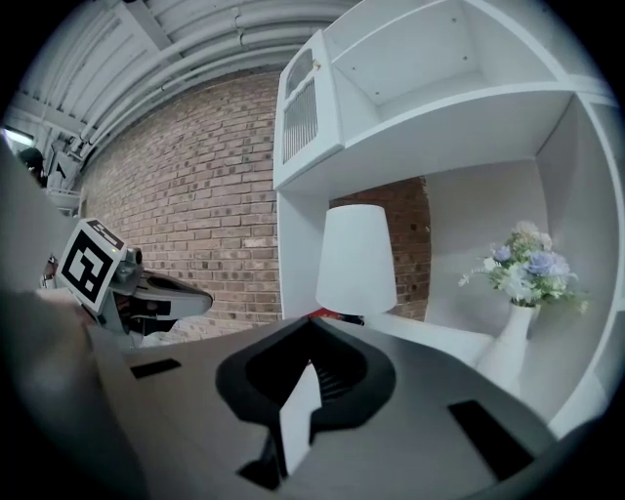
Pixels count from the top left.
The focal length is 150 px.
Figure out whether the surface at [361, 208] or the surface at [317, 261] is nearer the camera. Reply in plain English.
The surface at [361, 208] is nearer.

Report the point-to-point distance between the surface at [194, 277] and the surface at [281, 127]. Give it in m. Reply in plain English.
They're about 0.884 meters apart.

what depth is the surface at [334, 216] at
Give it in m. Reply in plain English.
Around 0.245 meters.

Measure how far the surface at [267, 170] and the surface at [317, 261] are from each other. Give it in m. Reply in plain English.
Straight line: 0.545 meters.

Tell me the distance from the viewpoint to the surface at [194, 277]. Give it in m. Reply in plain English.
0.717 meters, roughly.

Which one is more in the foreground, the surface at [267, 170] or the surface at [281, 127]? Reply in plain English.
The surface at [281, 127] is nearer.

What is the depth value of the surface at [214, 139]? Give it in m. Reply in plain English.
I'd say 0.687 meters.

